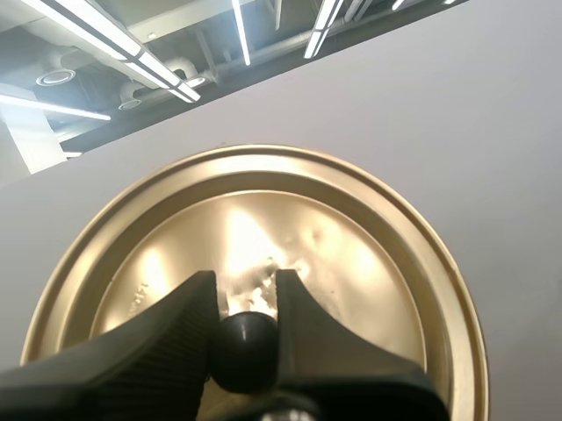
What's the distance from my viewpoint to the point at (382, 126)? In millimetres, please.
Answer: around 449 millimetres
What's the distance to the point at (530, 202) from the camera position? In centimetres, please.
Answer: around 48 centimetres
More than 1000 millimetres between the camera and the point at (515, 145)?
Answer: no
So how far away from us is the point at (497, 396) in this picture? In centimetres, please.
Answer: around 53 centimetres
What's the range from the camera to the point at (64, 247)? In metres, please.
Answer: around 0.45 metres
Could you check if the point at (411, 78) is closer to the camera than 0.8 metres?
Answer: yes
